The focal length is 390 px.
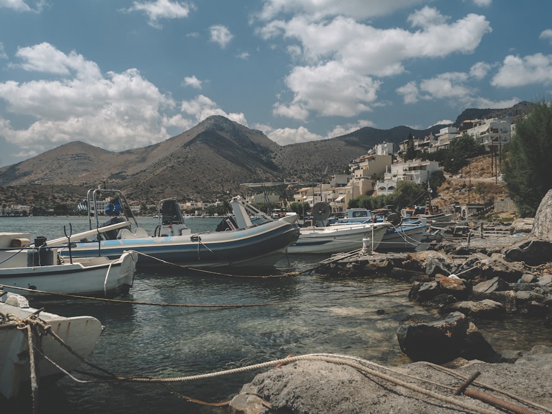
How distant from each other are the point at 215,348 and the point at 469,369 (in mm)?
5154

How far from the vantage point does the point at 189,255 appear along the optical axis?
63.9 feet

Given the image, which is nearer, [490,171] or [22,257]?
[22,257]

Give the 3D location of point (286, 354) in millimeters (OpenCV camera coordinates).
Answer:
(223, 3084, 8203)

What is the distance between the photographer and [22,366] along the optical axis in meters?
5.51

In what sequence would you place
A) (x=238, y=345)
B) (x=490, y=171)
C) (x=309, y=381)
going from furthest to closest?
1. (x=490, y=171)
2. (x=238, y=345)
3. (x=309, y=381)

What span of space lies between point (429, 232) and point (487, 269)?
23.2 metres

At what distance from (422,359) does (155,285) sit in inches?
508

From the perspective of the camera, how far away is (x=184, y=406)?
5959 mm

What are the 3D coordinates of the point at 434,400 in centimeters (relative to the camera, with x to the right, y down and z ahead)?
(162, 198, 407)

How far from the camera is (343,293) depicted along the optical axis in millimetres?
14737

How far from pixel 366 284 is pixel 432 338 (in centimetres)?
913

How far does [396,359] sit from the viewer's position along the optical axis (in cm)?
761

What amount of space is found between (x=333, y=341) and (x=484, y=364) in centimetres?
372

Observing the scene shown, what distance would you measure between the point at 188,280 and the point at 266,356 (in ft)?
36.1

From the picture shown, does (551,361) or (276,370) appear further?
(551,361)

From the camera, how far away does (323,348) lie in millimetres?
8451

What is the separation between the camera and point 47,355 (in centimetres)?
565

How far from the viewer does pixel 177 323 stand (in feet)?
34.8

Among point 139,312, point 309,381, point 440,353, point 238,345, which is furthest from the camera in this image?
point 139,312

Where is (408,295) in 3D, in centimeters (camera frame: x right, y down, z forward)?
(458, 308, 1374)

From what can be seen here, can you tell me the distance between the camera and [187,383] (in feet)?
22.4
